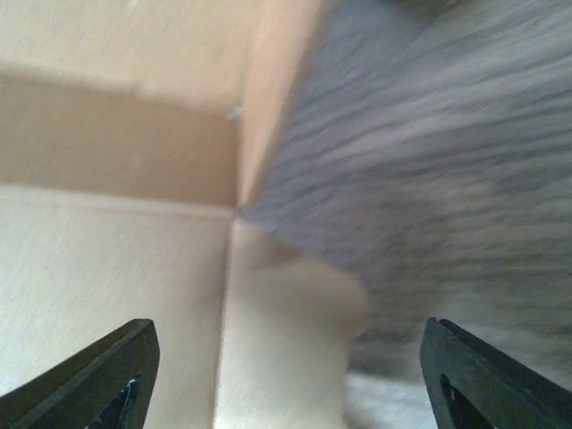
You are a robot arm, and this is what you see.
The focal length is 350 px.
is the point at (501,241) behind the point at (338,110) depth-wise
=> no
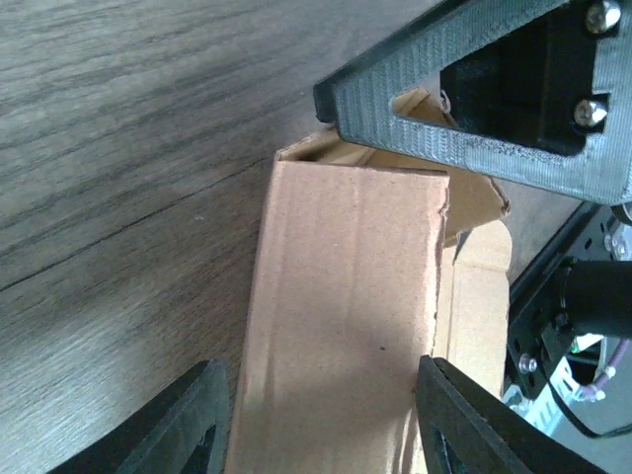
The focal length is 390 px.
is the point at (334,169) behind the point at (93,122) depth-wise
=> no
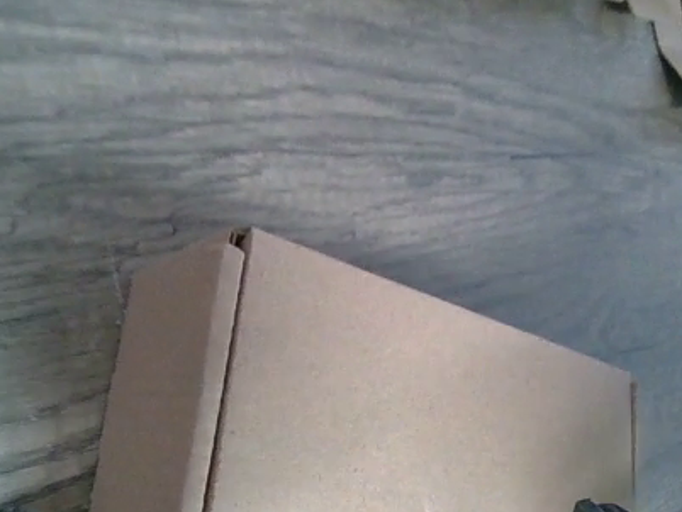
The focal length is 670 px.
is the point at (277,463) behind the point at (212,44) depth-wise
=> no
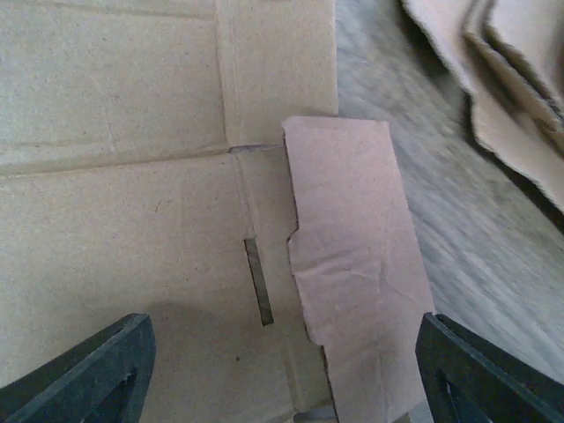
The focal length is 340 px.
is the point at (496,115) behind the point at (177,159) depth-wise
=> yes
